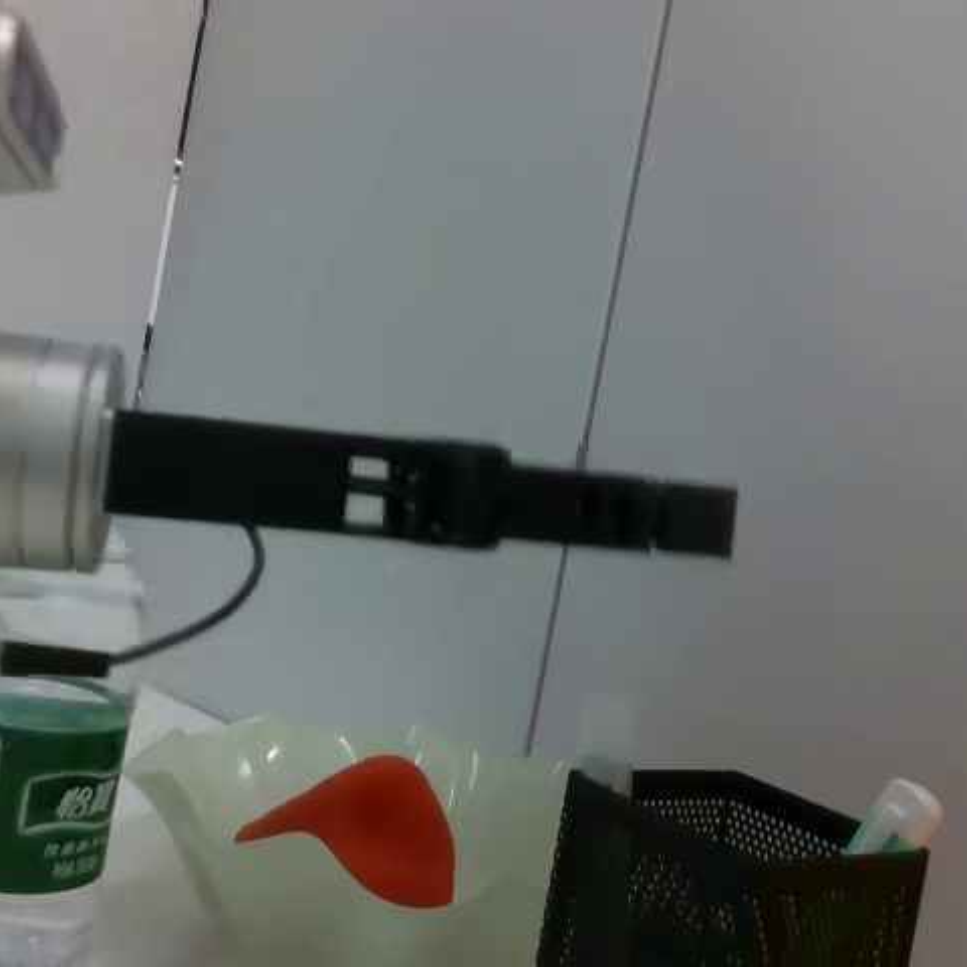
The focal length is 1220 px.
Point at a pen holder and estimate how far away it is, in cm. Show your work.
Location: (730, 887)
Opposite edges: (553, 868), (925, 868)
Size in pixels = 925 - 553 = 372 px
Actual size ≈ 9.9 cm
Distance from the camera = focal length * actual size / size in pixels = 1220 * 9.9 / 372 = 32.5 cm
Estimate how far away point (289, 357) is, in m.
0.780
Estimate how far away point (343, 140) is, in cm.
76.5
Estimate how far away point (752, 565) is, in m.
0.541
